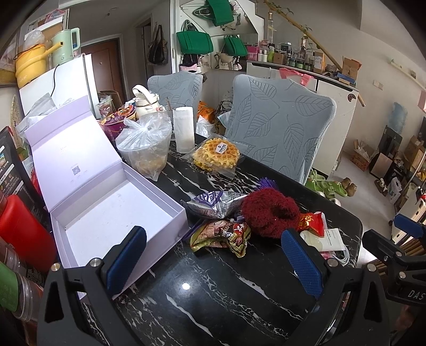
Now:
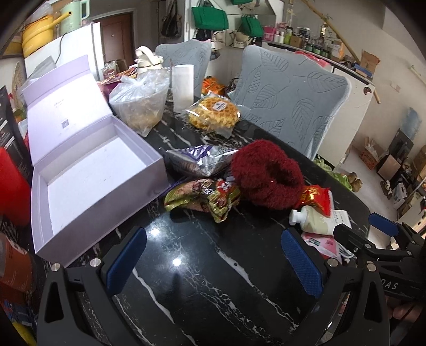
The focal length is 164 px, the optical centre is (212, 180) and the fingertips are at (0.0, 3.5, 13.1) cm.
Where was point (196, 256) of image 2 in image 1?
[222, 283]
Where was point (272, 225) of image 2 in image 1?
[277, 249]
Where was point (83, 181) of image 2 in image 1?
[105, 227]
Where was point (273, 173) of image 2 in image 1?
[275, 211]
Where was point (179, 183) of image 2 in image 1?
[199, 226]
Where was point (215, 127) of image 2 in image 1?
[219, 168]
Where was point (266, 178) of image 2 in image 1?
[271, 218]
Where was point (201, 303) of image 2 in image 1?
[232, 317]
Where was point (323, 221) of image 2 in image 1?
[318, 240]
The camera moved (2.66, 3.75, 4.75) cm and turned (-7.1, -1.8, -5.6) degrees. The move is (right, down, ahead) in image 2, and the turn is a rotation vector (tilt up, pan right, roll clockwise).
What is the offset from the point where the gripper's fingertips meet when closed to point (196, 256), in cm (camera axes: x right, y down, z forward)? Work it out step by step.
Match in image 1: (222, 283)
Lens distortion: significant, but it mostly cancels in the depth
Corrected for the turn = (222, 283) rotated by (7.1, 1.8, 5.6) degrees = (218, 257)
Parallax in x = 218 - 196 = 22 px
Pixels from centre = 218 - 212 = 6 px
Depth = (focal length * move right - pixels from centre * move ahead) / parallax = (164 * 2.66 - 6 * 4.75) / 22 = (436.24 - 28.5) / 22 = 407.74 / 22 = 18.5 cm
Right of the camera ≈ -1.9 cm
Down from the camera ≈ 9.4 cm
From the fingertips = (right, down, depth) - fingertips = (-1.9, 9.4, 18.5) - (0.0, 3.5, 13.1) = (-1.9, 5.9, 5.4) cm
Would the fingertips close on that exact spot? no
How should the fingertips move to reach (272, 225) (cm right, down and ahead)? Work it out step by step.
Match in image 1: (277, 249)
Lens distortion: too large to triangulate
Depth ≈ 20.7 cm
Right of the camera ≈ 8.3 cm
Down from the camera ≈ 6.2 cm
From the fingertips = (right, down, depth) - fingertips = (8.3, 6.2, 20.7) - (0.0, 3.5, 13.1) = (8.3, 2.7, 7.6) cm
Would the fingertips close on that exact spot? no
